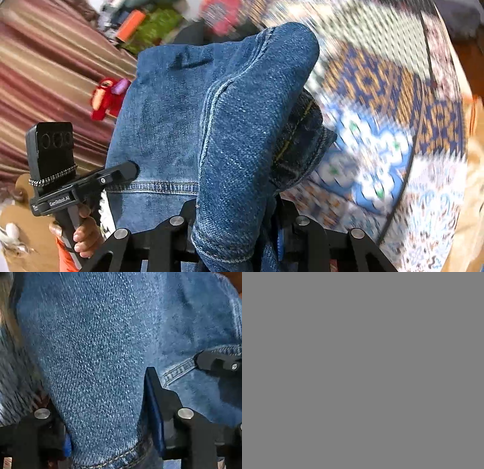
is the point at x=58, y=451 more distant from the lens than the point at x=173, y=400
Yes or no?
No
is the point at x=234, y=411 more distant from the lens than the point at x=110, y=286
Yes or no?
Yes
Where along the depth axis is the point at x=89, y=442, counting from the camera (millimetres)? Reply in plain English.
About 89 millimeters from the camera.
How far is the point at x=75, y=286 from where the picture was taken (millimetres)? Reply in plain English.
The point at x=75, y=286 sits about 90 millimeters away.
Can you estimate how far the point at x=173, y=400 is from the point at x=88, y=274 (millimetres)? Reply in plain English.
roughly 70 millimeters
Distance of the point at x=88, y=274 from the lens (millimetres)? Reply in plain English.
Roughly 90 millimeters from the viewpoint.
Say how far the point at x=89, y=442 is from the point at x=75, y=286. Use millimetres. Reply in plain English.
Roughly 71 millimeters in a straight line.
Determine the distance from the point at x=58, y=451 to the point at x=234, y=411. Use millimetres. Reply in plain English.
I get 178 millimeters.
